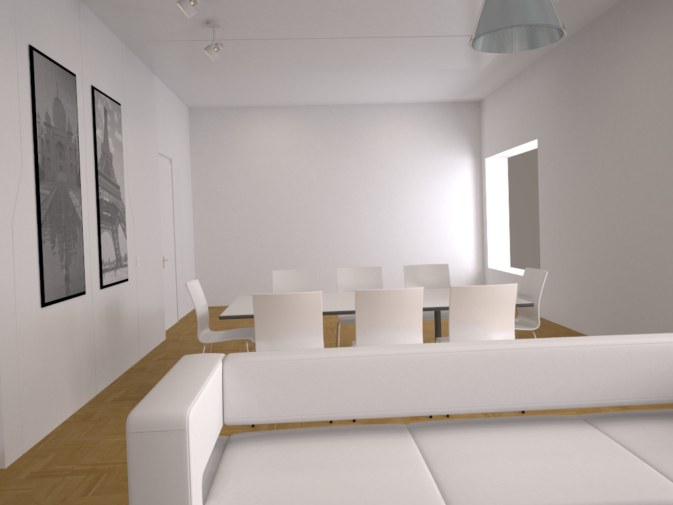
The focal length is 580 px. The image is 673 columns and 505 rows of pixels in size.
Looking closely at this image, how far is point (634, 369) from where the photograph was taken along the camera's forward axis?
2.39 meters

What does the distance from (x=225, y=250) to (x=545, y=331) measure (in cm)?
562

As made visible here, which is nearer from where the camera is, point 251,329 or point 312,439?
point 312,439

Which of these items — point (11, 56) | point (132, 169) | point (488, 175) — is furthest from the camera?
point (488, 175)

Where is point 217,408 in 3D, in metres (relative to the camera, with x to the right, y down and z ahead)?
(-0.44, 0.63, 2.18)

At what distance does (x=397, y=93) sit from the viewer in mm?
9618

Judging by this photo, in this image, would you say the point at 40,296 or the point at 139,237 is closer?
the point at 40,296

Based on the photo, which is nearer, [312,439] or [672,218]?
[312,439]

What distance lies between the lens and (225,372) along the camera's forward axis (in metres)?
2.32

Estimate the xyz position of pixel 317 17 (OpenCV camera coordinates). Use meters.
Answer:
(-0.18, -2.09, 5.47)

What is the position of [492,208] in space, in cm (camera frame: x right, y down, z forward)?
(276, -57, 1031)

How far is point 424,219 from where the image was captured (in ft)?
34.4

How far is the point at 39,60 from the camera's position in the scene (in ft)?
13.3

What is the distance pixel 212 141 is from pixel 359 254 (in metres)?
3.29

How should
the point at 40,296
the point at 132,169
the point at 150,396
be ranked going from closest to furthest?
the point at 150,396
the point at 40,296
the point at 132,169

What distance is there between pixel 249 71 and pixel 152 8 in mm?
2221

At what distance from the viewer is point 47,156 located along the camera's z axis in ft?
13.5

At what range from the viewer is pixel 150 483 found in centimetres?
167

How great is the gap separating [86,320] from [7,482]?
1.69 metres

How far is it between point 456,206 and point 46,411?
26.0ft

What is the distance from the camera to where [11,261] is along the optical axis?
360 cm

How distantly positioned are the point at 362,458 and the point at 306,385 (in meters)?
0.37

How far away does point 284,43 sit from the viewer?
622 cm
